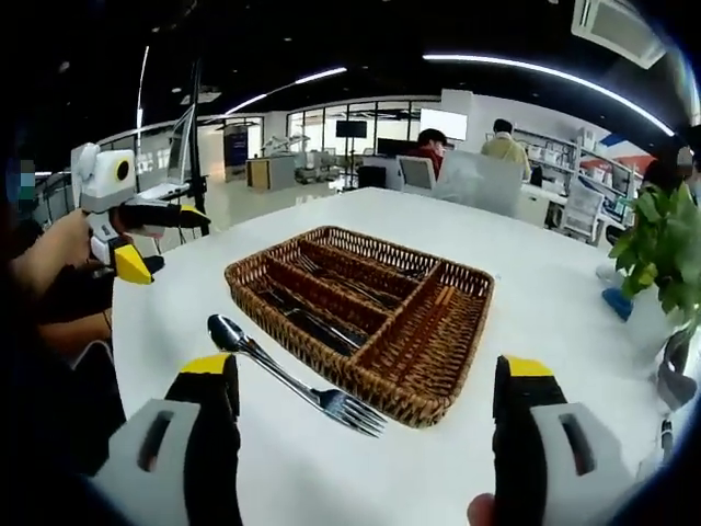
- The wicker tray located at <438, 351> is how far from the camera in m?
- roughly 0.26 m
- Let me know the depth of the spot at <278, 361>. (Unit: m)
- roughly 0.24 m
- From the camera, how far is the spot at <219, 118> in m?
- roughly 4.36 m
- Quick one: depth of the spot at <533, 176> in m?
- roughly 3.15 m
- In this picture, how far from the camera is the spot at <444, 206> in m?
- roughly 0.92 m
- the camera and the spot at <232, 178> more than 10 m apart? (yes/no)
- no
